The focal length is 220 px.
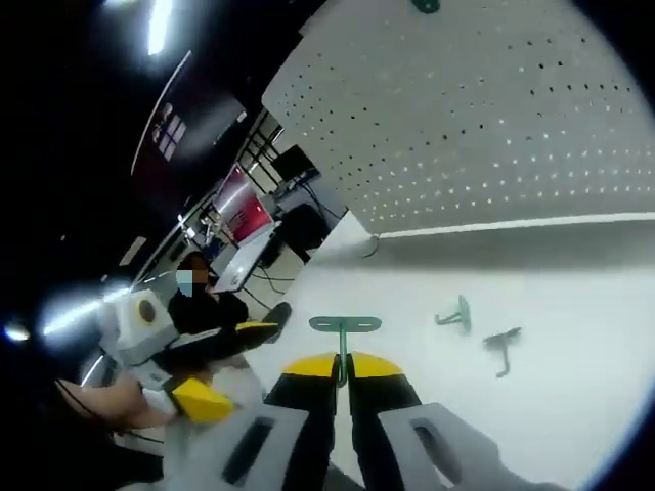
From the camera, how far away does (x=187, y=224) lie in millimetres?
4725

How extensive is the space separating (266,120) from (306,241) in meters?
3.590

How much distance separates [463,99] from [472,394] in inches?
11.80

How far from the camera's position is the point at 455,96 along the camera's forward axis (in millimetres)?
165

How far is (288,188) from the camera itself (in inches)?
110.22

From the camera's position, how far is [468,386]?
151 millimetres

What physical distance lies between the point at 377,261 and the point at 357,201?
0.120 m

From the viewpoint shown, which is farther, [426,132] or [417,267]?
[417,267]

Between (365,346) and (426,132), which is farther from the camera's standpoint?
(365,346)

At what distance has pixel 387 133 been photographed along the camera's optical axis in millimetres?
257

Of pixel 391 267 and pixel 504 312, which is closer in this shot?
pixel 504 312

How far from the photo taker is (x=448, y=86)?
0.526ft

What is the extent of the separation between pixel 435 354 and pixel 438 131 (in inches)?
10.22

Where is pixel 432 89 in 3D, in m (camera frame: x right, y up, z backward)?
(0.102, 0.180, -0.174)

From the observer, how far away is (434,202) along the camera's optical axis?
302 millimetres

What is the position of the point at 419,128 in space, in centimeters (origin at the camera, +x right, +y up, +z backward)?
(9.8, 15.3, -22.5)

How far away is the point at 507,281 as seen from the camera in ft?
0.651
